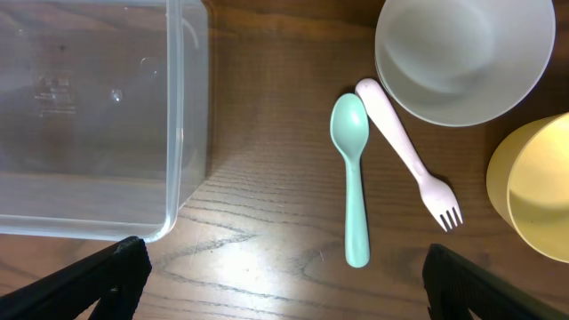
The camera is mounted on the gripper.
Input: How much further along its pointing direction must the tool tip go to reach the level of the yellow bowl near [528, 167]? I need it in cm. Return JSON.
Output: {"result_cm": 15.4}
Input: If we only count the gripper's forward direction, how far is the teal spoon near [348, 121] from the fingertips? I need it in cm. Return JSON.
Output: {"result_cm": 17.1}
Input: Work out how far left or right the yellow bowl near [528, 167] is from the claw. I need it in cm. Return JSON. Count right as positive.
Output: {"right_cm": 21.5}
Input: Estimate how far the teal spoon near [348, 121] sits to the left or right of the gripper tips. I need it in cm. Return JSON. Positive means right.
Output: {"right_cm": 5.7}
